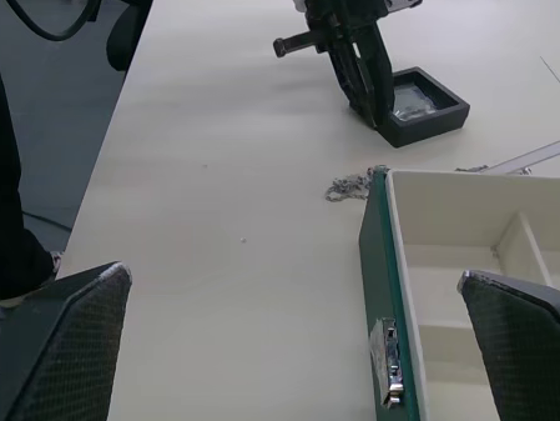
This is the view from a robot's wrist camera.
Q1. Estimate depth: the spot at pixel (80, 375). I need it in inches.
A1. Roughly 2.8 inches.

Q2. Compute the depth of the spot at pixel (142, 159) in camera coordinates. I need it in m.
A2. About 0.360 metres from the camera.

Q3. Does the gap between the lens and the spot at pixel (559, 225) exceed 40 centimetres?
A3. No.

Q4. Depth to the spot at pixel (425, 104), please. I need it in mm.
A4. Estimated at 415 millimetres.

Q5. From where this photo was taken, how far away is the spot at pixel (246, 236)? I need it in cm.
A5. Close to 30.9 centimetres.

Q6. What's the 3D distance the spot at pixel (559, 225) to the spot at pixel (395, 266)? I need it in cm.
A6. About 12.4 centimetres.

